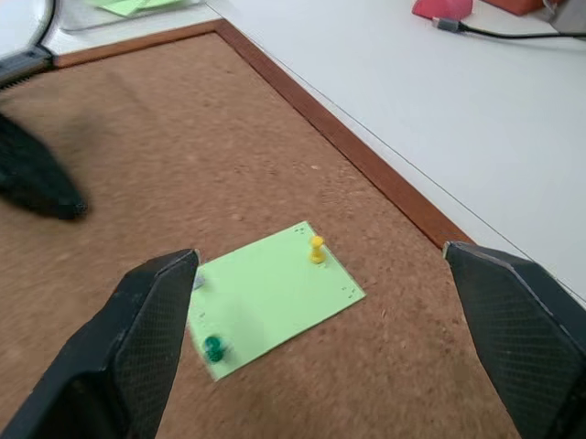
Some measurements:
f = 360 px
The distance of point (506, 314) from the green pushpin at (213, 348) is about 4 inches.
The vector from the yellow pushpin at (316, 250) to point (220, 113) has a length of 5 inches.
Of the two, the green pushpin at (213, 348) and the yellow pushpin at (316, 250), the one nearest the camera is the green pushpin.
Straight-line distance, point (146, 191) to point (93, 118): 3 inches.
